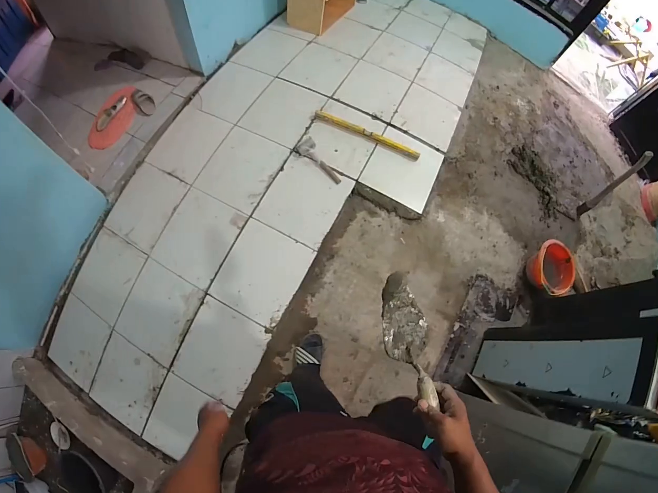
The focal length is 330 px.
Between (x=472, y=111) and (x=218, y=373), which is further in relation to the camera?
(x=472, y=111)

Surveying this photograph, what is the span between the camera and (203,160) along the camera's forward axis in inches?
58.43

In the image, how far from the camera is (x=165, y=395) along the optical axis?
118.0cm

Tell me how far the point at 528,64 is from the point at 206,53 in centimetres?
255.7

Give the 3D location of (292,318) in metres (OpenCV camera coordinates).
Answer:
(-0.157, 0.309, 1.366)

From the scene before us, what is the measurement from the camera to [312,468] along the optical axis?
0.335 m

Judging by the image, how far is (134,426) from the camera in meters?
1.121

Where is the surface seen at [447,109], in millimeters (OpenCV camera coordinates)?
(707, -835, 1741)

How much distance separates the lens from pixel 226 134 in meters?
1.525

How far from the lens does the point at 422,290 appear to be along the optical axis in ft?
4.790

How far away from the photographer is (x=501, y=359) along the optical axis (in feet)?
3.830

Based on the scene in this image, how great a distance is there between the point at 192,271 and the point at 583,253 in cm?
223.4

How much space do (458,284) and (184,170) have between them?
147.6 cm

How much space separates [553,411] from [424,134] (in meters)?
1.638

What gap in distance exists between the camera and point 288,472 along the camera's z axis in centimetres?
34.0

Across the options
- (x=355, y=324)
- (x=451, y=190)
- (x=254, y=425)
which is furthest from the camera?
(x=451, y=190)

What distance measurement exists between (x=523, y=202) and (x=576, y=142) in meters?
1.006

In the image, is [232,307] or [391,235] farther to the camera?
[391,235]

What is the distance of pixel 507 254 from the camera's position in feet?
5.075

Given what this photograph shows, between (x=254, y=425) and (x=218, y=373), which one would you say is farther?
(x=218, y=373)

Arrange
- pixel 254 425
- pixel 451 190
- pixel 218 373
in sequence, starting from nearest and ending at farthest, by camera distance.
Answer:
pixel 254 425 < pixel 218 373 < pixel 451 190

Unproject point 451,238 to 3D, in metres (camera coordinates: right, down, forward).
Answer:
(0.612, -0.047, 1.551)

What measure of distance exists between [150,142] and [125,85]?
580 millimetres
